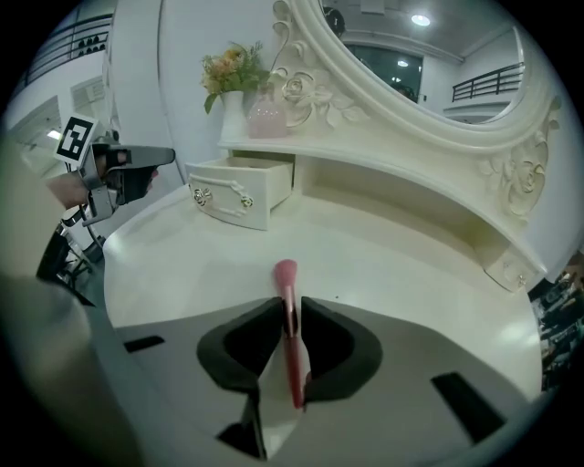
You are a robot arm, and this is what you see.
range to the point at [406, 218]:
8.2 inches
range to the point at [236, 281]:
4.9 inches
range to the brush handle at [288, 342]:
3.8 inches
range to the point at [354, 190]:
10.5 inches
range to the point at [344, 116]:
7.9 inches
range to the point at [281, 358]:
3.5 inches
